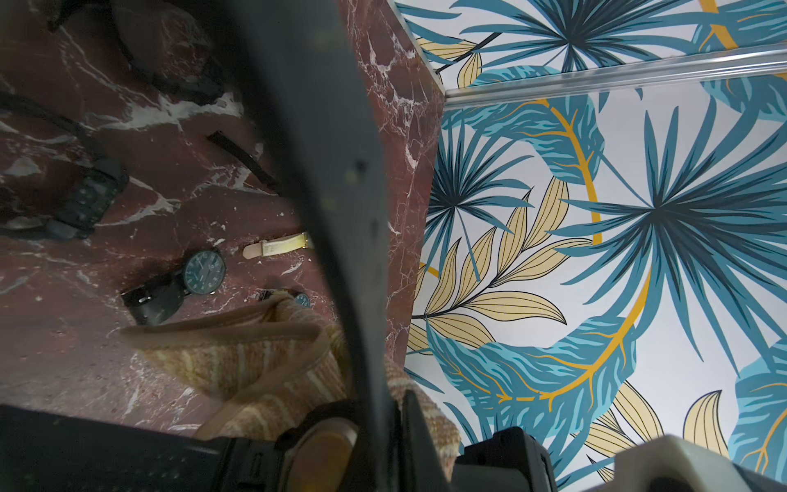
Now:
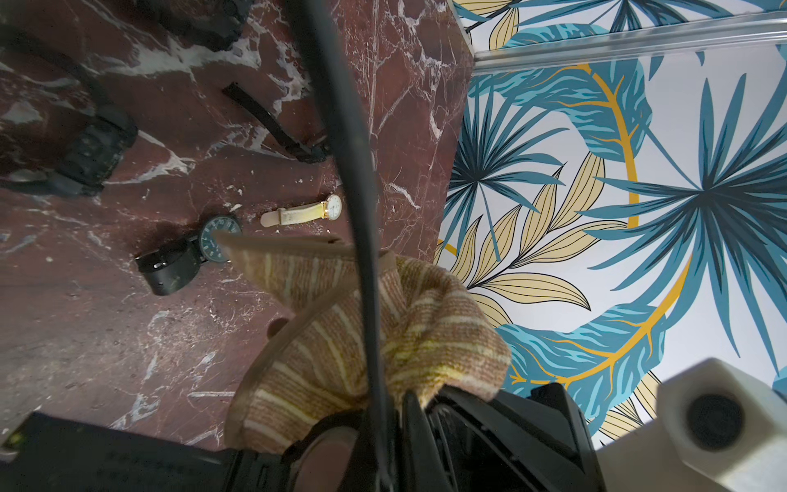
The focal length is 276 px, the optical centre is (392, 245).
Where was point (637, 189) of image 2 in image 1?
[598, 209]
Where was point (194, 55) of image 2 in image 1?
[182, 109]
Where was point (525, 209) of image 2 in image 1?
[500, 231]
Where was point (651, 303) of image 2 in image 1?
[620, 314]
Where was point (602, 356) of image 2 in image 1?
[581, 369]
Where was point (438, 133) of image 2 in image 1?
[414, 164]
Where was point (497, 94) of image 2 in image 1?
[468, 126]
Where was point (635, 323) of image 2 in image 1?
[608, 334]
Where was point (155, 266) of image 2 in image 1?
[140, 300]
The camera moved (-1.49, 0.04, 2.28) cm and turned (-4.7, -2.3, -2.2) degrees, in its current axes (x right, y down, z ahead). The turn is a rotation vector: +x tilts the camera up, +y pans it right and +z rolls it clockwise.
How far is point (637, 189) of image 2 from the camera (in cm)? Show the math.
In image 1: (598, 209)
Lens distortion: small
With the camera's turn undone = (598, 209) rotated by (4.7, 2.3, 2.2) degrees = (620, 193)
Shift in x = 620 - 637 = -17 px
Pixels from centre = 620 - 392 = 228 px
Depth = (focal length * move right - pixels from centre * move ahead) / shift = (276 * (-1.49) - 228 * 2.28) / (-17) = (-411.24 - 519.84) / (-17) = -931.08 / (-17) = 54.8 cm
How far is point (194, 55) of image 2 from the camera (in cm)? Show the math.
In image 1: (182, 109)
Lens distortion: small, but non-square pixels can throw off triangulation
Estimated depth ~ 21.2 cm
